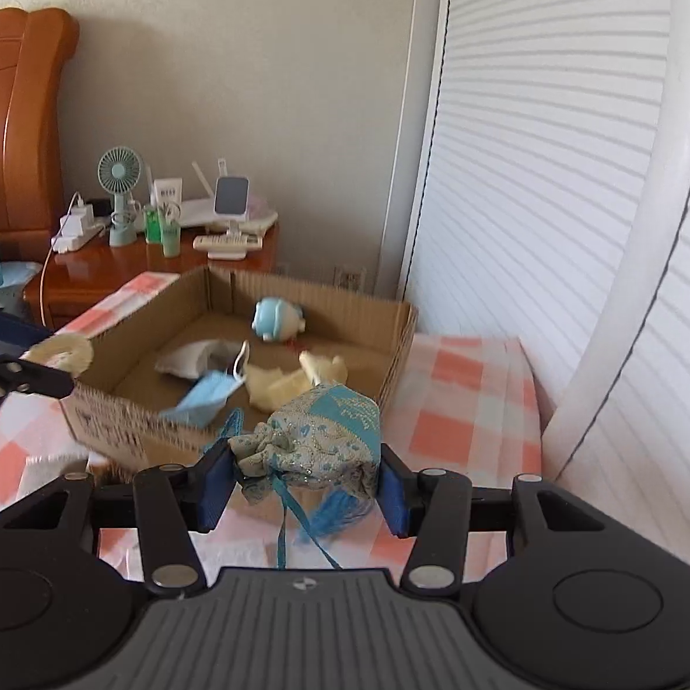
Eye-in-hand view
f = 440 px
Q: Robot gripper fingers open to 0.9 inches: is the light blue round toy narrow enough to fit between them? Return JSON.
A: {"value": false}
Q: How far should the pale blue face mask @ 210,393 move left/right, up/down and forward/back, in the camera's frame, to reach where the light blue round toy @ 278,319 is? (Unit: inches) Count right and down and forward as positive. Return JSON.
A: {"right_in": 2.0, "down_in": -2.6, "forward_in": 3.9}
